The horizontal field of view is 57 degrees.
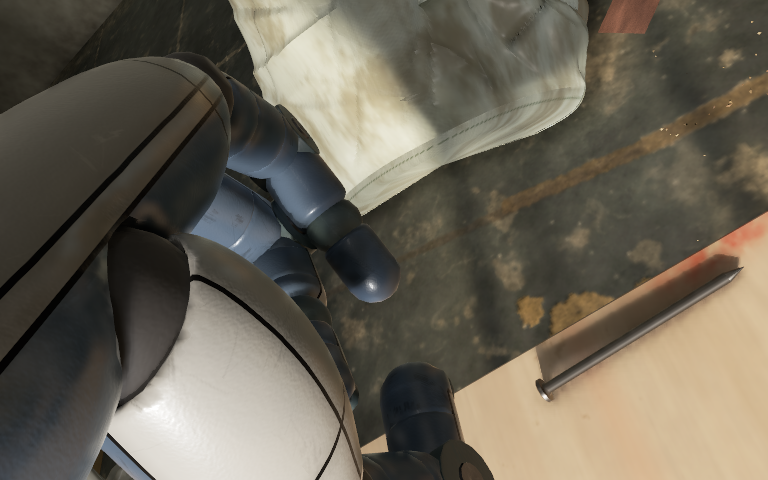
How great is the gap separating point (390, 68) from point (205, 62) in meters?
1.163

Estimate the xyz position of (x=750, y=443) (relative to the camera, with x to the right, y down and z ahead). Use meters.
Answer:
(0.088, 0.049, 0.171)

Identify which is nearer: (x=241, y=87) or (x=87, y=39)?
(x=241, y=87)

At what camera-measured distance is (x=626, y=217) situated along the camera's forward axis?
3.373 ft

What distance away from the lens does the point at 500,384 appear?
222 mm

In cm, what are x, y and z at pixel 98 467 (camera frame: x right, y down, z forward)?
(-68.5, 54.6, 169.8)

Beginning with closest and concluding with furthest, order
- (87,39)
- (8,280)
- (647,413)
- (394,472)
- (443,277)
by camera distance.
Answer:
1. (8,280)
2. (394,472)
3. (647,413)
4. (443,277)
5. (87,39)

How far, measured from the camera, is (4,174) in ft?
0.248

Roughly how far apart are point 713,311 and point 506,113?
3.436 ft

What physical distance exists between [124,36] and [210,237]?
2.889 m

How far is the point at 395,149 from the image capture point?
1.335m

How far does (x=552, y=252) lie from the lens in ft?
3.574

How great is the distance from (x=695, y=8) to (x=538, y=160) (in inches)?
12.85

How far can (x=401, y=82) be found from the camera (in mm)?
1261

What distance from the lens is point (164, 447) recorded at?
3.24 inches

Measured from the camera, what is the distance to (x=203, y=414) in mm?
82

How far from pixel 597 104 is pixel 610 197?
0.571 feet

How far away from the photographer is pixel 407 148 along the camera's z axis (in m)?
1.327

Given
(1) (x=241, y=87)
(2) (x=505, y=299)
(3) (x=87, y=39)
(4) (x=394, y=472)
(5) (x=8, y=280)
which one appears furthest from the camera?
(3) (x=87, y=39)

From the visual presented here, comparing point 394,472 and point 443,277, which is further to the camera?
point 443,277

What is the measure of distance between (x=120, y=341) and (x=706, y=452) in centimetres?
15.3

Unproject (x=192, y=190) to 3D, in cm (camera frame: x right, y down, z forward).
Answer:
(-2.7, -0.7, 10.1)

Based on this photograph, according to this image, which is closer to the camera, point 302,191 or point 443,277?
point 302,191
